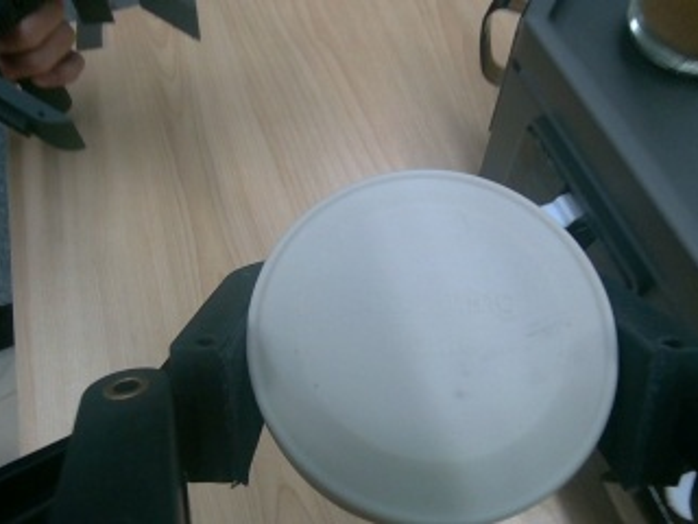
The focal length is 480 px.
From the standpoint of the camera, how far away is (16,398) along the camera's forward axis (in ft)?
1.24

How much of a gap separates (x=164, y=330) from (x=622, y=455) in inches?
13.22

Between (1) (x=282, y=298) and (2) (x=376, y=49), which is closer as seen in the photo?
(1) (x=282, y=298)

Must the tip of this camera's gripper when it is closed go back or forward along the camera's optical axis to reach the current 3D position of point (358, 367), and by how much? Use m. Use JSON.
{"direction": "back", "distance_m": 0.033}

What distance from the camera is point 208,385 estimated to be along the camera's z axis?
72 millimetres

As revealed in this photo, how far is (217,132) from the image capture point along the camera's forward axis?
0.45 meters

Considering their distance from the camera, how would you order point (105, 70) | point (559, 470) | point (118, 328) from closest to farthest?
point (559, 470) < point (118, 328) < point (105, 70)

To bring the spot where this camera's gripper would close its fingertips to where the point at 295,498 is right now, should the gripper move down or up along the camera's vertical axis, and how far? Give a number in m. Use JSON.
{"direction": "down", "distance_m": 0.141}

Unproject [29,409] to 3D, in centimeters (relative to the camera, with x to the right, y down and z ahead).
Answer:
(-22.2, 10.3, 34.0)

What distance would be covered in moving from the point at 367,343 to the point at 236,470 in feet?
0.10

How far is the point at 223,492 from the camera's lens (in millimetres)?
300

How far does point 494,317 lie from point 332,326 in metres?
0.03

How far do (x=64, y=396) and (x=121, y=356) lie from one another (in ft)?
0.15

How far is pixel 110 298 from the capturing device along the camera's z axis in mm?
376

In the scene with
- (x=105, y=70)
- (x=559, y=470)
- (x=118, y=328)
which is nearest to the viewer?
(x=559, y=470)

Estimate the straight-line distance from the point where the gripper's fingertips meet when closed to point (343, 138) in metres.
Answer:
0.34

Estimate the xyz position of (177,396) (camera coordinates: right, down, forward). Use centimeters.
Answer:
(-2.6, 2.0, 7.3)

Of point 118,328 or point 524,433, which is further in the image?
point 118,328

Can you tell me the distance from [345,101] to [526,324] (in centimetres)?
40.5

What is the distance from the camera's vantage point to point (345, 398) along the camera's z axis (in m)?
0.08

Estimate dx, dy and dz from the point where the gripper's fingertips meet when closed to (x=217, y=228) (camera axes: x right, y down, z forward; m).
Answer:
(-0.123, -0.035, 0.286)

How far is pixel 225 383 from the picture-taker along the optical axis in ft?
0.24

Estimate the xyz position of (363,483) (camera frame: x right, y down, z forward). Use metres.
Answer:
(0.002, 0.033, 0.071)

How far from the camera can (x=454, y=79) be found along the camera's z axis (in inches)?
17.83

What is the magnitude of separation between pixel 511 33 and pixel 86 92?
1.409ft

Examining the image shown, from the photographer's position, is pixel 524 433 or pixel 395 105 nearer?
pixel 524 433

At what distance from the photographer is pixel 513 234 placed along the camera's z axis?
86mm
